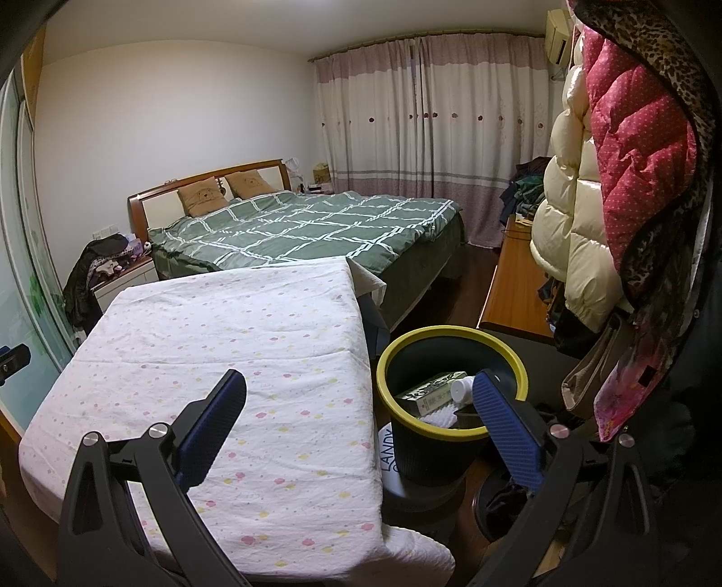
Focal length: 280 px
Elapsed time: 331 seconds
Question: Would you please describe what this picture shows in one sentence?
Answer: A gripper's two jaws reach into a bedroom with a bed under a green and white cover, closed curtains, a surface draped in a patterned white cloth, a bin and some hanging jackets.

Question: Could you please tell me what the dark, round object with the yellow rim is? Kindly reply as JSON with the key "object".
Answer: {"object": "trash bin"}

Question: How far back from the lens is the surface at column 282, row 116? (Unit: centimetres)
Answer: 289.4 cm.

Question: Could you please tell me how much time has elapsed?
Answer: 331 seconds

